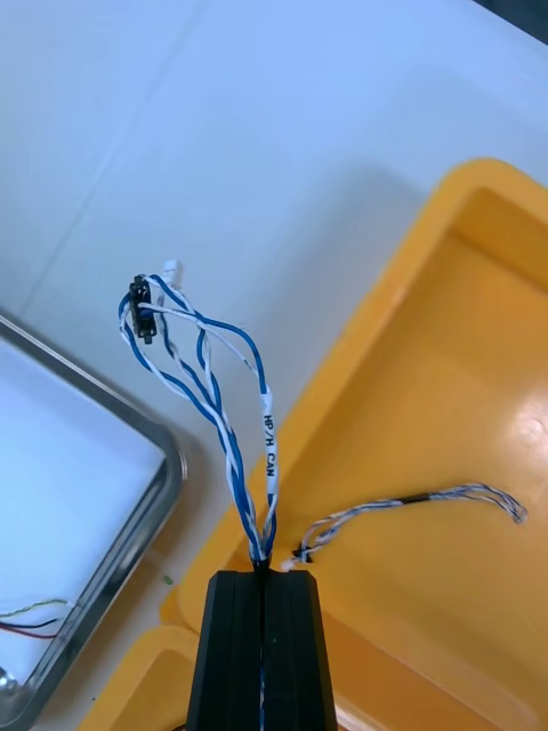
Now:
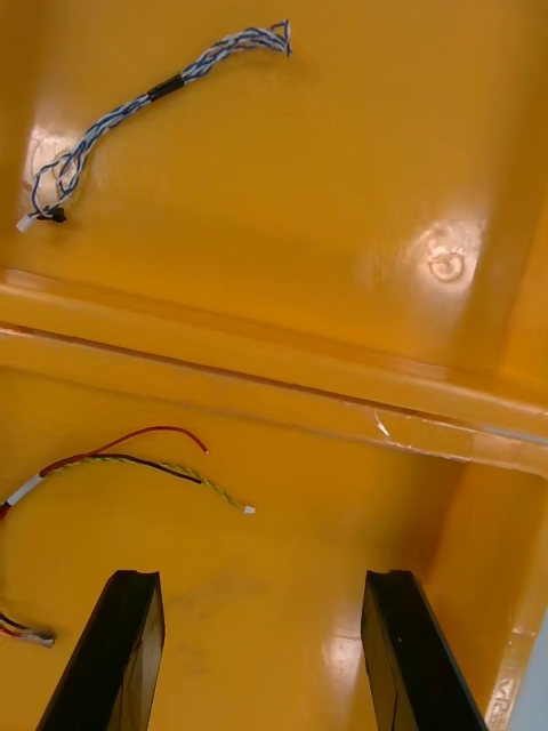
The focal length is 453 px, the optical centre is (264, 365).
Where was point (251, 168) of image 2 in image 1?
[456, 569]
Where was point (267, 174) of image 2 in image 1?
[466, 577]
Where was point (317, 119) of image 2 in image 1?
[518, 551]
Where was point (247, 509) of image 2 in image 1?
out of view
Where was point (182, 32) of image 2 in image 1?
[440, 465]
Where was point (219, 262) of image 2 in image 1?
[408, 624]
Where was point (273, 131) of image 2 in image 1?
[481, 550]
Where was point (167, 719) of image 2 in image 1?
out of view
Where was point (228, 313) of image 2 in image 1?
[401, 661]
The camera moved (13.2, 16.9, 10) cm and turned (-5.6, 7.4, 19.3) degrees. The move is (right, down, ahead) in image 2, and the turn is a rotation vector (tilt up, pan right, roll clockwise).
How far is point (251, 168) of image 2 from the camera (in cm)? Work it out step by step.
In image 1: (456, 569)
Lens distortion: small
Without the rotation = (456, 569) rotated by (5.6, -7.4, -19.3) degrees = (431, 451)
Disparity in y = 451 - 168 = 283 px
Pixels from centre = 451 - 365 = 86 px
Depth = (focal length * move down - pixels from centre * move ahead) / disparity = (453 * 16.9 - 86 * 10) / 283 = (7655.7 - 860) / 283 = 6795.7 / 283 = 24.0 cm
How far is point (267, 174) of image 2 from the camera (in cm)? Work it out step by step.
In image 1: (466, 577)
Lens distortion: small
Without the rotation = (466, 577) rotated by (5.6, -7.4, -19.3) degrees = (441, 455)
Disparity in y = 455 - 174 = 281 px
Pixels from centre = 455 - 365 = 90 px
Depth = (focal length * move down - pixels from centre * move ahead) / disparity = (453 * 16.9 - 90 * 10) / 281 = (7655.7 - 900) / 281 = 6755.7 / 281 = 24.0 cm
